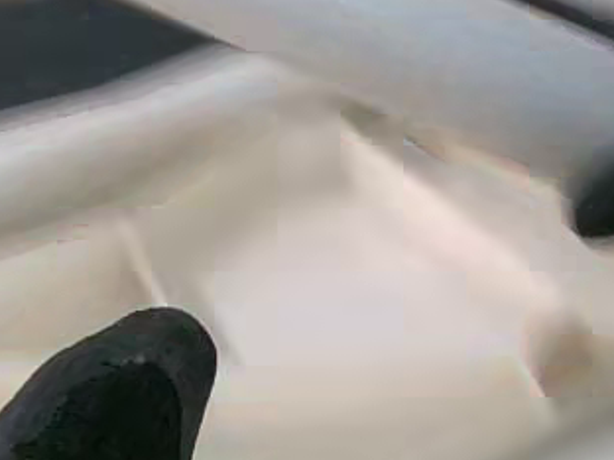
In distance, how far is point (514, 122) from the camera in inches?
5.79

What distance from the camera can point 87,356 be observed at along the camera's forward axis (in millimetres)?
82

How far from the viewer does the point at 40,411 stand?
0.073 meters

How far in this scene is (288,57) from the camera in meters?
0.137

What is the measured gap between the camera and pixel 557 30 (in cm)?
14.8

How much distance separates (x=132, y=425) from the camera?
7.8cm

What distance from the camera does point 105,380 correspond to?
3.03 inches

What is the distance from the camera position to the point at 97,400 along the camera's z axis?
2.93 inches
